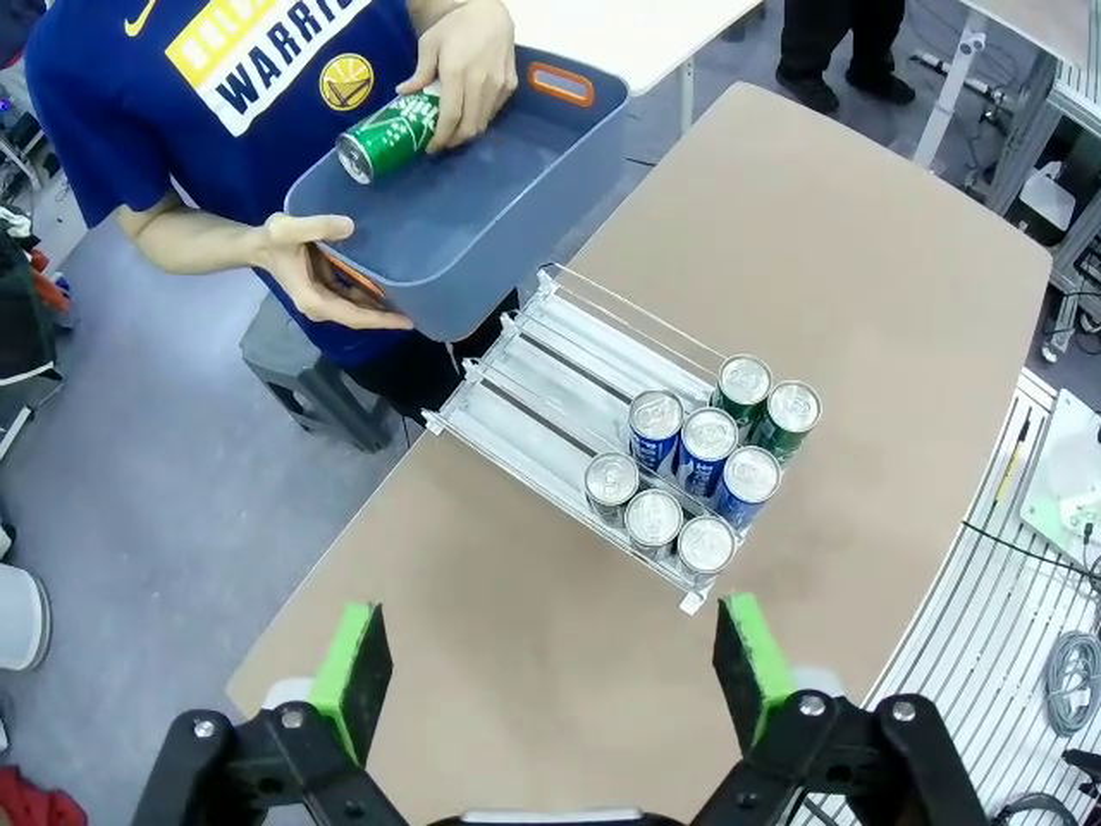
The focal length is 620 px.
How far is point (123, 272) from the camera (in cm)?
219.8
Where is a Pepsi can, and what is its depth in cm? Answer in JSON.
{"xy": [656, 417], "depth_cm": 56.3}
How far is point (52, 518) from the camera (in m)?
1.77
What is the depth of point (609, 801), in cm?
56.6
